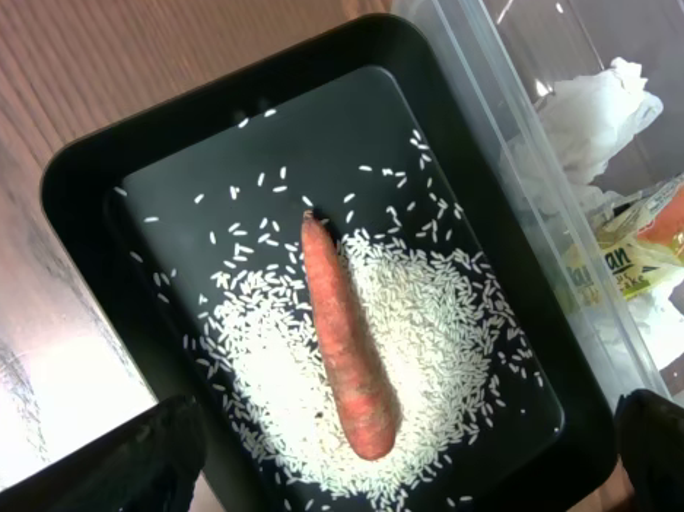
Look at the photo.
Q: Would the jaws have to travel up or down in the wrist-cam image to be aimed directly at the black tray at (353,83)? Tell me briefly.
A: Move up in the image.
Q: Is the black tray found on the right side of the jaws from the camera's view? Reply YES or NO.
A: NO.
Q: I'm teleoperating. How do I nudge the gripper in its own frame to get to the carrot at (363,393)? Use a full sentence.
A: Shift 0.021 m to the left, 0.098 m down and 0.113 m forward.
